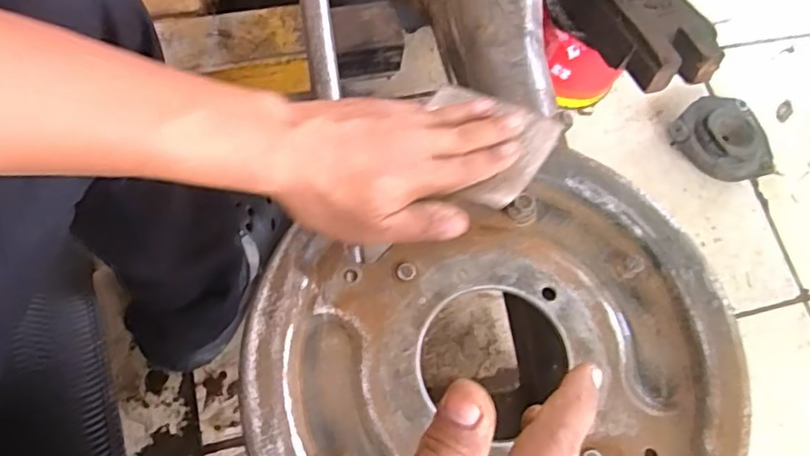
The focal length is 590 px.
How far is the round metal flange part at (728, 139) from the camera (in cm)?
84.0
